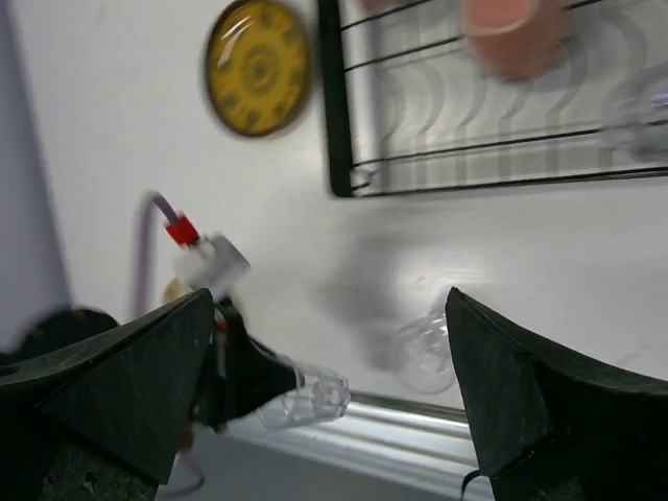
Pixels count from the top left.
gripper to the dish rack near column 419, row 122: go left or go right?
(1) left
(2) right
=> 2
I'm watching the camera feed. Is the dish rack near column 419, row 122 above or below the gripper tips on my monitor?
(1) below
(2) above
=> 2
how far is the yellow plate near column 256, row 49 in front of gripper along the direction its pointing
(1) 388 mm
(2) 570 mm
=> 1
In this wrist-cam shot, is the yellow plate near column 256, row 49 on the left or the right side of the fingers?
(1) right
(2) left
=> 2
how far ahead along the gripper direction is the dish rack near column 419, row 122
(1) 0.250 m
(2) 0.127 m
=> 1
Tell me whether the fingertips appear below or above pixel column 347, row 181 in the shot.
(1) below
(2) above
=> 1
